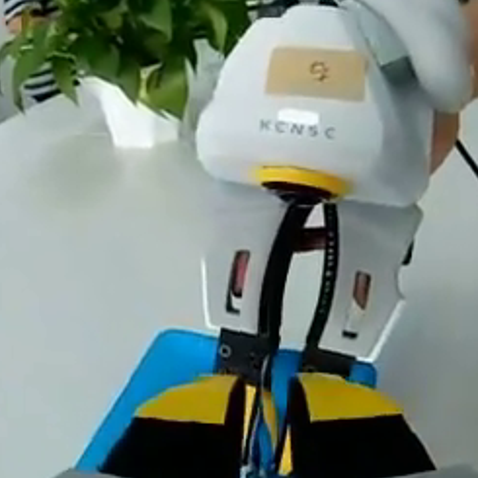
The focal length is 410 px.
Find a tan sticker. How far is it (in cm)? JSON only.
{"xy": [301, 71], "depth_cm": 10.2}
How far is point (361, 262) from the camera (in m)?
0.156
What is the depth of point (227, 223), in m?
0.169
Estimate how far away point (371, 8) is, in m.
0.103
